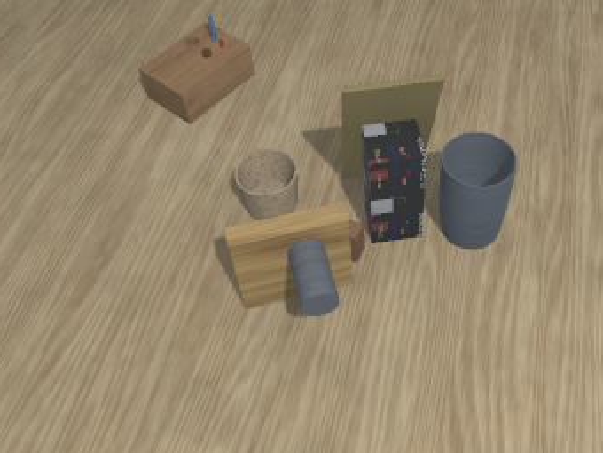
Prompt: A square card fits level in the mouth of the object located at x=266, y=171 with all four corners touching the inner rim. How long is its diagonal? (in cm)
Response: 6.0

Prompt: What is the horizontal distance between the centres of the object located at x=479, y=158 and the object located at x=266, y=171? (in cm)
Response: 21.1

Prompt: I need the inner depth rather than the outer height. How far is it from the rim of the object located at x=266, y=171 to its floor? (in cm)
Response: 4.6

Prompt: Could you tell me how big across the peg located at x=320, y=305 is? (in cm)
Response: 3.4

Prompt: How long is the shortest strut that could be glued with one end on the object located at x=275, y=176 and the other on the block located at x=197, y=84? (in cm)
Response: 13.0

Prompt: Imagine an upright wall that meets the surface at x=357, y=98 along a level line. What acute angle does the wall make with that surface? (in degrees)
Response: 17

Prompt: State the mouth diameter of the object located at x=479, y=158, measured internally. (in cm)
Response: 6.6

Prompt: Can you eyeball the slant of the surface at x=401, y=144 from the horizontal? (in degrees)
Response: 0

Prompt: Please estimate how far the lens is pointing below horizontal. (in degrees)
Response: 53

